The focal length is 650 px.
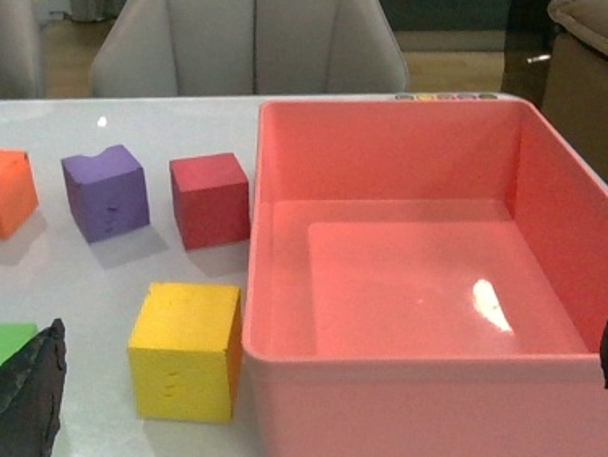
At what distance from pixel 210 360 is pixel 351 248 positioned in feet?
0.742

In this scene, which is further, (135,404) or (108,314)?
(108,314)

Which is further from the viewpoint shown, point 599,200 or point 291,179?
point 291,179

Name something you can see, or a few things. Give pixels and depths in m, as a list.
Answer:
- pink bin (416, 418): 0.344 m

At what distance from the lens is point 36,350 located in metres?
0.089

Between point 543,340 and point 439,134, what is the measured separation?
0.212 metres

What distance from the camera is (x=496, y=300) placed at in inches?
20.46

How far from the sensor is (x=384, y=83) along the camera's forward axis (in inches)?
38.03

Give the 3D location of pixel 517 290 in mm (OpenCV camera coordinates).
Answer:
(168, 48, 529)

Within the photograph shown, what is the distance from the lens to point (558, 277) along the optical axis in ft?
1.715

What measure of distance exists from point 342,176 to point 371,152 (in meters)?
0.037

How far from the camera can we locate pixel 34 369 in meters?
0.086

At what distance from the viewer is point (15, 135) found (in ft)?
2.499

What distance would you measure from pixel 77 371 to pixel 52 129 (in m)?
0.433

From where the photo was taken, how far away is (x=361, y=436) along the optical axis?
0.351 m

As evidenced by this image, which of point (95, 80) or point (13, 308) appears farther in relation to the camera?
point (95, 80)

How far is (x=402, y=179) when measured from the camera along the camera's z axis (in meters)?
0.627

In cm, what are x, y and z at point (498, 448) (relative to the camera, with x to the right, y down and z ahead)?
(10.3, 11.7, 36.2)
